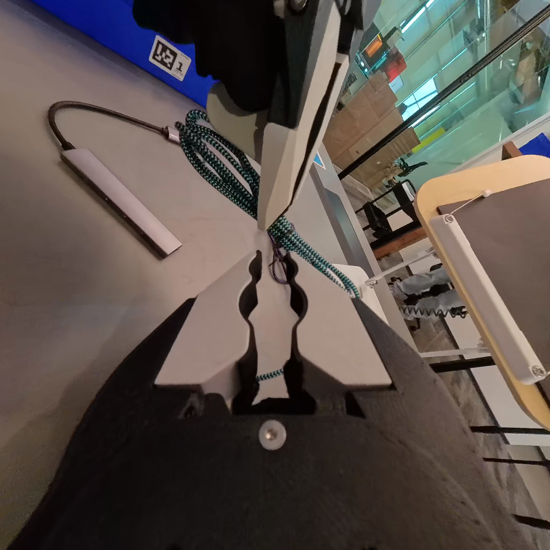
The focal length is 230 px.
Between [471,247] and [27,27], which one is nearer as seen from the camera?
[27,27]

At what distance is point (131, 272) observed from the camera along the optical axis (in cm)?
17.9

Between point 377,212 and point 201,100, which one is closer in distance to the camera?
point 201,100

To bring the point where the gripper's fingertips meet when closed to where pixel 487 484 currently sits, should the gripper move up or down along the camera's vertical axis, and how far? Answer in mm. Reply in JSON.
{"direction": "down", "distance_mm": 56}

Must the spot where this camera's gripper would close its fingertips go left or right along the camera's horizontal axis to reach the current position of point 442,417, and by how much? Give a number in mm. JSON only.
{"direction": "right", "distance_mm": 40}

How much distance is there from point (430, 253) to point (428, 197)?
81 millimetres

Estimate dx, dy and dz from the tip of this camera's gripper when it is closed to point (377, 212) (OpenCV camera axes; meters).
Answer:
(0.903, -0.537, 1.882)

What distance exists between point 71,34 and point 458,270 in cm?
50.4

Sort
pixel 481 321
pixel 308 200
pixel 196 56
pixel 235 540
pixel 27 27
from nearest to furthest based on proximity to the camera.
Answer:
pixel 235 540
pixel 196 56
pixel 27 27
pixel 481 321
pixel 308 200

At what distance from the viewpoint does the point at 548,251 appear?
301mm

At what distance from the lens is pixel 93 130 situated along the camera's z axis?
206 mm

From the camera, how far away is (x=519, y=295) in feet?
0.928

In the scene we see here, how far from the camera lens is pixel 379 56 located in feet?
14.369

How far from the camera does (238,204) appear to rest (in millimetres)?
153

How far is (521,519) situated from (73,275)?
204.9 cm

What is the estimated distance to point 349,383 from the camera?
2.50 inches

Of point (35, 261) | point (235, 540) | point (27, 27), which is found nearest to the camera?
point (235, 540)

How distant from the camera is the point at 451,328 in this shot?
3.733 m

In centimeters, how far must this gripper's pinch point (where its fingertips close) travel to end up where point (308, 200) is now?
35.1

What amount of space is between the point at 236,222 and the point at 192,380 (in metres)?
0.245

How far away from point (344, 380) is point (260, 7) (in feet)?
0.443

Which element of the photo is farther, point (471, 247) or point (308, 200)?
point (308, 200)

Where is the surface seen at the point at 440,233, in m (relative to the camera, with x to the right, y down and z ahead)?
(0.220, -0.056, 0.307)

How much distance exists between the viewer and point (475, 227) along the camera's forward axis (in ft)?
1.031

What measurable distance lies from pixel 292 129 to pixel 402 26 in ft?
21.065

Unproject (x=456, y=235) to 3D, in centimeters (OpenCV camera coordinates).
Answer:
(22.9, -5.0, 29.0)

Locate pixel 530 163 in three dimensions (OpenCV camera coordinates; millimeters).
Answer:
(383, -167, 347)
